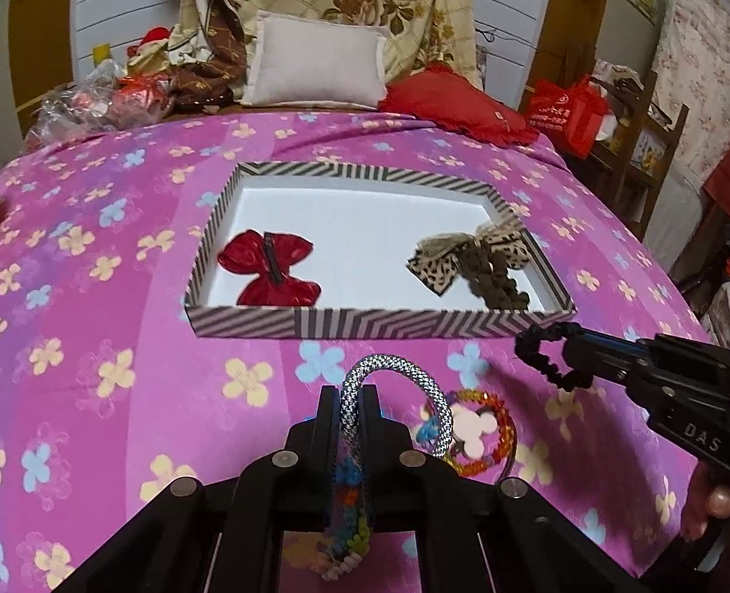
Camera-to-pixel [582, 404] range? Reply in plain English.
The camera depth at pixel [582, 404] is 23.1cm.
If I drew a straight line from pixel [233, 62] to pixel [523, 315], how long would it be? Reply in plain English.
The segment joining pixel [233, 62] and pixel [523, 315] has a length of 92.9cm.
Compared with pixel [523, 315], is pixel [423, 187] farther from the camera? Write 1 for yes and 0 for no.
1
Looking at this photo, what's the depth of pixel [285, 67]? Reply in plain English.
From where the picture was taken, pixel [285, 67] is about 72.3cm away.
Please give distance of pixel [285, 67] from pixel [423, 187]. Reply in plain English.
The 3D distance between pixel [285, 67] and pixel [423, 187] comes to 65.8cm.
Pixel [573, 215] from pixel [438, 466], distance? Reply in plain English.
From pixel [573, 215] to pixel [438, 466] it is 58.2cm.
